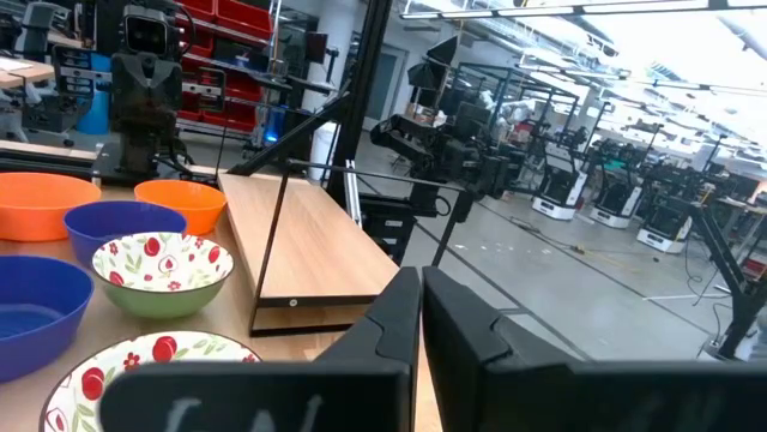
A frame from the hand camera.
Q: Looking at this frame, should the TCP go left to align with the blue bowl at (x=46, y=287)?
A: Yes.
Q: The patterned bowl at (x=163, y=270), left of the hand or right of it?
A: left
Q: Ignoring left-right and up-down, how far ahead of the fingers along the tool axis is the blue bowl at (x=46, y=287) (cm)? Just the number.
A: 19.9
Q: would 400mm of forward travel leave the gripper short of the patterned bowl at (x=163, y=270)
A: No.
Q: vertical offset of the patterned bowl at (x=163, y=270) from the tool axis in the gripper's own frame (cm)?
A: down by 13.0
